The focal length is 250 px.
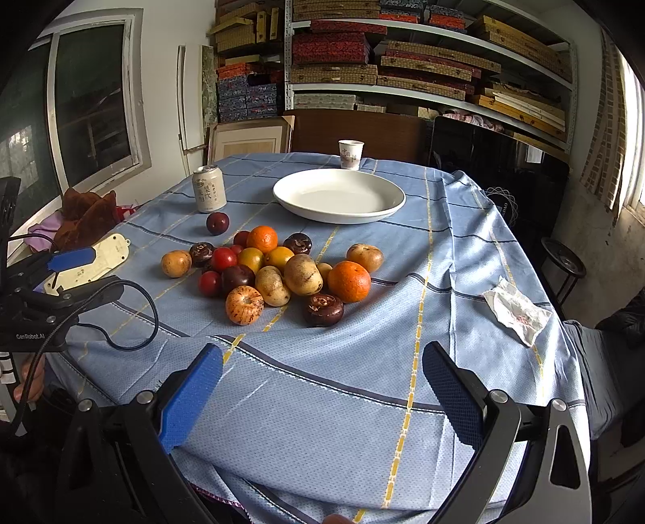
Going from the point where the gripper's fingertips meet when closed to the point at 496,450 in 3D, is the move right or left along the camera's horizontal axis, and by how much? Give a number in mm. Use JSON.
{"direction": "right", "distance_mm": 43}

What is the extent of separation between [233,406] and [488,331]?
274 mm

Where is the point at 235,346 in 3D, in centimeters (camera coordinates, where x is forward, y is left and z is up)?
(19.7, 7.6, -6.2)

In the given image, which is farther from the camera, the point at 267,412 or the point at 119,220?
the point at 119,220

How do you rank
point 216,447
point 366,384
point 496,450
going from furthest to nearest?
point 366,384 → point 216,447 → point 496,450

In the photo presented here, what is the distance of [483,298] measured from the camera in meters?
0.28

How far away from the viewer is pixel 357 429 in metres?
0.16

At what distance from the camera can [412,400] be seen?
18.2 cm

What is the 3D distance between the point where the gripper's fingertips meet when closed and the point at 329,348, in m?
0.10

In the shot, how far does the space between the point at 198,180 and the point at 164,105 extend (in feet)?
4.42

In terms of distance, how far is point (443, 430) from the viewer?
0.512 feet

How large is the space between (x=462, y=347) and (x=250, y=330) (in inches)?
8.70

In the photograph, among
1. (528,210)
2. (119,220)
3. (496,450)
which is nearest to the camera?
(496,450)

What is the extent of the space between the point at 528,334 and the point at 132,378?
1.403 feet

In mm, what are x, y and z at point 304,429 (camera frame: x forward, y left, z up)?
(155, 15, -113)

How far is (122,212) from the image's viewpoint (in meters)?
0.69

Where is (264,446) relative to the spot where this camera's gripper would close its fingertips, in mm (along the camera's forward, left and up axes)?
(10, 43, -83)

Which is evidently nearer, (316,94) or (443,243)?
(443,243)

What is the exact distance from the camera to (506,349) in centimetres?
21.6

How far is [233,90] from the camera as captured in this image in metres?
1.37

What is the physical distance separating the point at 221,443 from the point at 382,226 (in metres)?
0.39

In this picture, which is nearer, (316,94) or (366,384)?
(366,384)

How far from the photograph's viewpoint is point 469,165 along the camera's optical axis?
1139 mm

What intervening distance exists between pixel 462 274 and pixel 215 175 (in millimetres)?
465

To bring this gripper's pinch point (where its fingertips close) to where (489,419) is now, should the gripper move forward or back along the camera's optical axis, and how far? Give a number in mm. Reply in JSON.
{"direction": "back", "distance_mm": 73}

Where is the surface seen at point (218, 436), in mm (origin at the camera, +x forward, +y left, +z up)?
(138, 75, -115)

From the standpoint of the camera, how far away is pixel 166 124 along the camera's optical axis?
114.3cm
